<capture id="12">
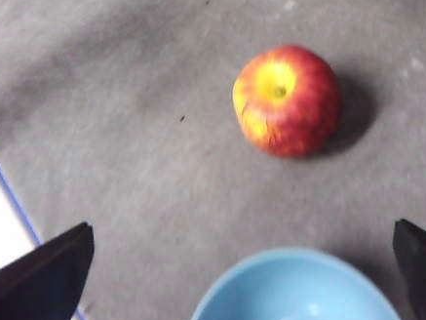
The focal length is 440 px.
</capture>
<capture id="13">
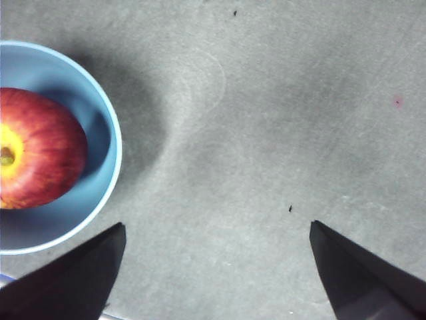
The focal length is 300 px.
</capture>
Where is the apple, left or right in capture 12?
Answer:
right
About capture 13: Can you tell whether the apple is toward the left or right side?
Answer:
left
